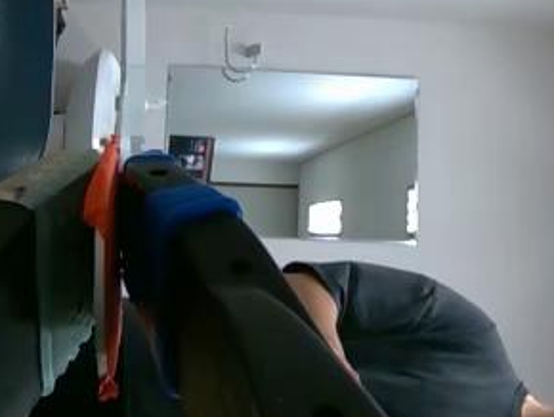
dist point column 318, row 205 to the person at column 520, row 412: 2.0 meters
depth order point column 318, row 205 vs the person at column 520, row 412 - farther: point column 318, row 205
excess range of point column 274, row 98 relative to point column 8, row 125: 2.2 meters
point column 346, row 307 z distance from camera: 1.0 meters
